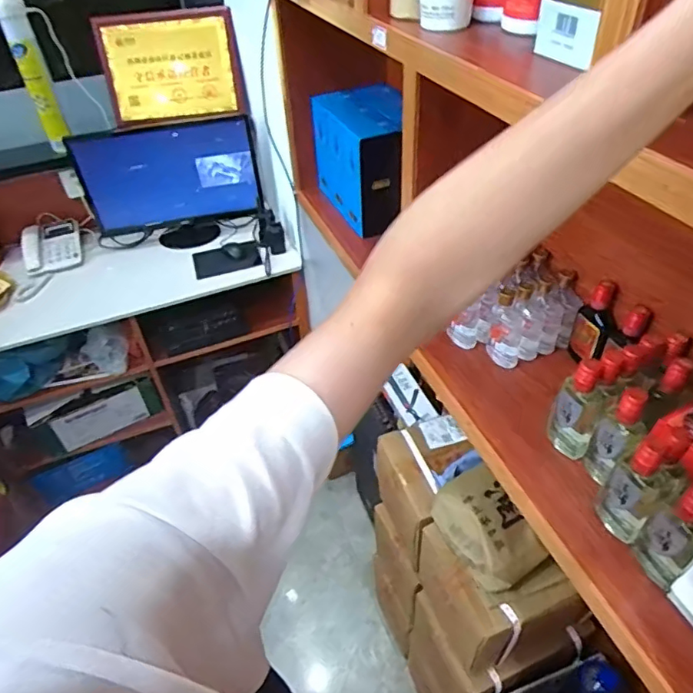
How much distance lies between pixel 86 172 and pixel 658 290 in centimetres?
140.5

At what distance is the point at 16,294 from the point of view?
147.6 centimetres

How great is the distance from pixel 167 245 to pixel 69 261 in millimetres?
280

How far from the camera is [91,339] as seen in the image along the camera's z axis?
1467 millimetres

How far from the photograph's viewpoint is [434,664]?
1.20m

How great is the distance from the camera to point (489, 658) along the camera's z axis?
1.01m

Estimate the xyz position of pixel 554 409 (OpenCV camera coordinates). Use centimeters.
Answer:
(29.5, 8.9, 77.1)

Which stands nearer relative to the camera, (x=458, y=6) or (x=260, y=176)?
(x=458, y=6)

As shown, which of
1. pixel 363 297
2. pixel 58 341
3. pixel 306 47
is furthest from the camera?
pixel 58 341

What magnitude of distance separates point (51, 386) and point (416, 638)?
1.17 metres

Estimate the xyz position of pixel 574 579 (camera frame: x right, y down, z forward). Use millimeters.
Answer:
(288, 295, 688)

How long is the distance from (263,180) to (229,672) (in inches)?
58.95

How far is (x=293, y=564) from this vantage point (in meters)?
1.72

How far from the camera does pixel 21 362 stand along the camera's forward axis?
1.40 m

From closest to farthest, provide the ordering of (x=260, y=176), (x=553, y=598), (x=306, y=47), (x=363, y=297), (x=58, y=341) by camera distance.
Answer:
1. (x=363, y=297)
2. (x=553, y=598)
3. (x=306, y=47)
4. (x=58, y=341)
5. (x=260, y=176)

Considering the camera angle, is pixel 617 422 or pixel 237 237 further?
pixel 237 237

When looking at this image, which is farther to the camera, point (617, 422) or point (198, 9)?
point (198, 9)

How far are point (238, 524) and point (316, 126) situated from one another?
49.61 inches

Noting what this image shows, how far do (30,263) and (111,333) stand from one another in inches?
14.46

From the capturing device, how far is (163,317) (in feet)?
4.94

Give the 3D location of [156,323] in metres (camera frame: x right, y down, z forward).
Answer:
(-0.528, -0.063, 1.510)

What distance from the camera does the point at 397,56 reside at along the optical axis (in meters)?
0.72

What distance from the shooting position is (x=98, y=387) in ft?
5.13
